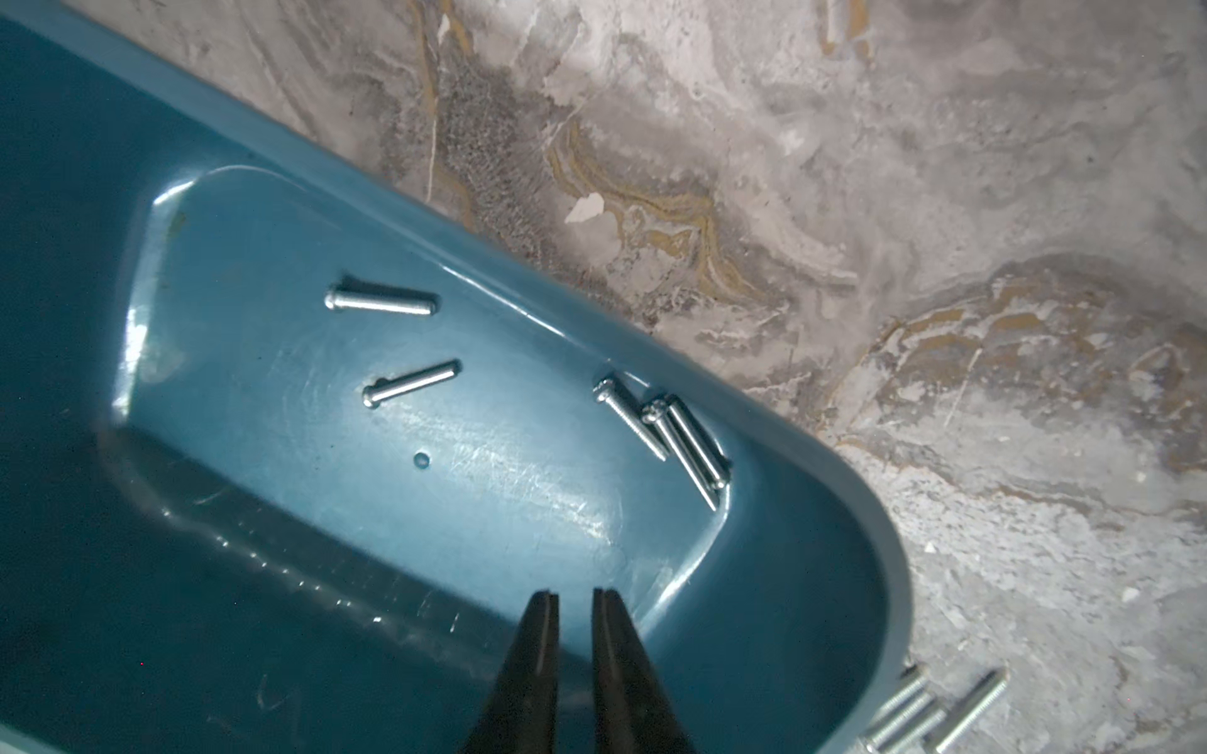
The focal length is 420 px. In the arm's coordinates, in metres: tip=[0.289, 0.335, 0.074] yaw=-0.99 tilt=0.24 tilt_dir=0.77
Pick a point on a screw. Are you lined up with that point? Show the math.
Screw: at (605, 391)
Spot straight below the gripper: (590, 484)
Gap right in the image ≈ 0.005 m
Gap up in the image ≈ 0.034 m
Image right, in the arm's axes = (cos(yaw), sin(yaw)) = (cos(-0.99), sin(-0.99)) = (0.549, -0.836)
Image up, in the arm's axes = (-sin(yaw), cos(yaw)) = (0.836, 0.549)
Move = gap right × image right + gap up × image up = 0.005 × (0.549, -0.836) + 0.034 × (0.836, 0.549) = (0.031, 0.014) m
Target = tip + move = (0.289, 0.335) + (0.031, 0.014) = (0.320, 0.349) m
Length of the move = √(0.031² + 0.014²) = 0.034 m
Lined up (within 0.02 m)? 0.034 ≥ 0.02, so no
